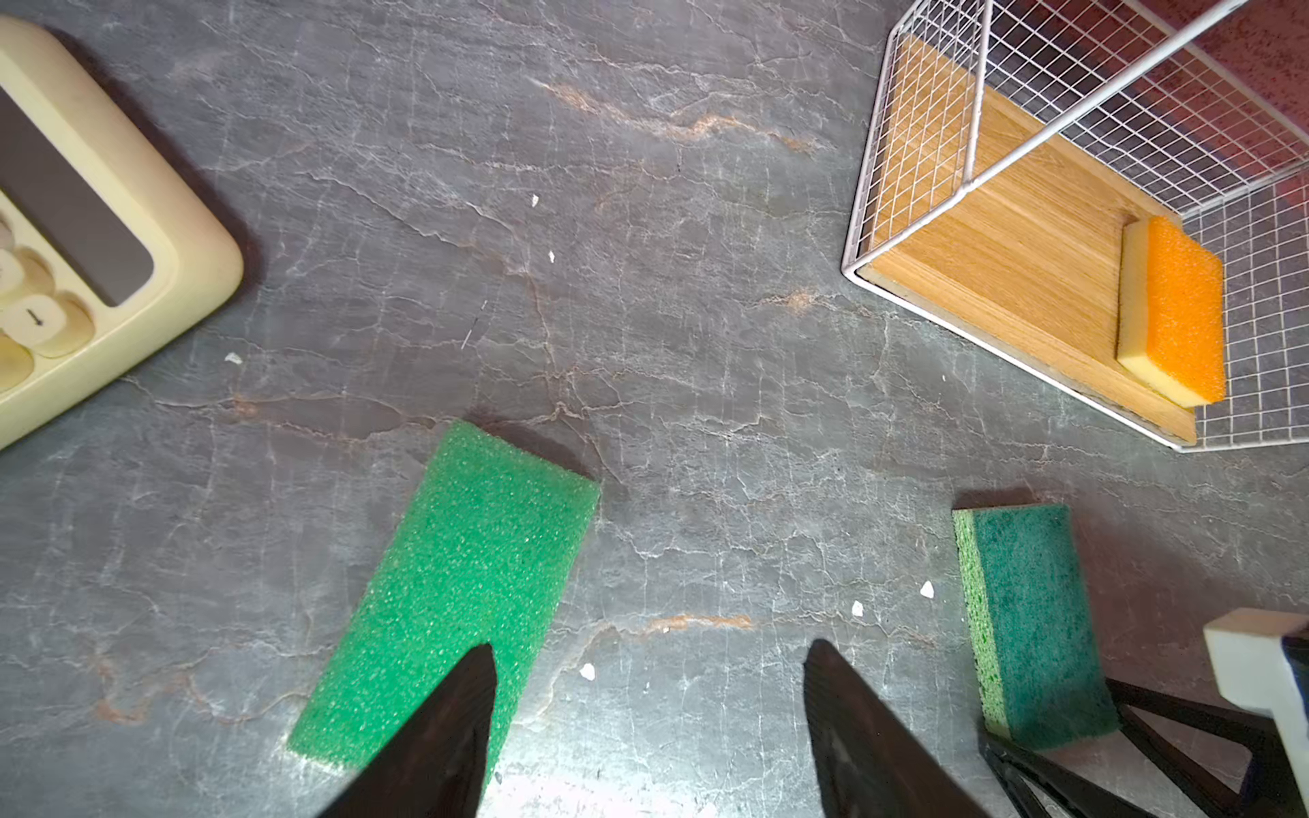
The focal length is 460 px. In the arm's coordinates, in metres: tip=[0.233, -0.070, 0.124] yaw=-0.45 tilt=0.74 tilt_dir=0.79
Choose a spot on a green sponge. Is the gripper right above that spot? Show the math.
Green sponge: at (470, 577)
Spot straight below the gripper: (569, 590)
Error right in the picture: about -0.041 m
Error up in the picture: about 0.008 m
Picture right, in the arm's axes = (cos(yaw), sin(yaw)) = (cos(-0.45), sin(-0.45)) = (0.900, -0.435)
Picture up, in the arm's axes = (-sin(yaw), cos(yaw)) = (0.435, 0.900)
Move = error right * picture right + error up * picture up = -0.041 * (0.900, -0.435) + 0.008 * (0.435, 0.900) = (-0.033, 0.025) m
Target = tip + move = (0.233, -0.070) + (-0.033, 0.025) = (0.200, -0.045) m
Length of the move = sqrt((-0.033)^2 + 0.025^2) = 0.041 m
Lined up (within 0.02 m)? 0.041 >= 0.02, so no
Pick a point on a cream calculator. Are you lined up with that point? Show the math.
Cream calculator: at (120, 262)
Spot straight below the gripper: (569, 590)
Error right in the picture: about -0.165 m
Error up in the picture: about 0.112 m
Picture right, in the arm's axes = (cos(yaw), sin(yaw)) = (cos(-0.45), sin(-0.45)) = (0.900, -0.435)
Picture up, in the arm's axes = (-sin(yaw), cos(yaw)) = (0.435, 0.900)
Move = error right * picture right + error up * picture up = -0.165 * (0.900, -0.435) + 0.112 * (0.435, 0.900) = (-0.100, 0.173) m
Target = tip + move = (0.233, -0.070) + (-0.100, 0.173) = (0.133, 0.103) m
Length of the move = sqrt((-0.100)^2 + 0.173^2) = 0.200 m
Lined up (within 0.02 m)? 0.200 >= 0.02, so no
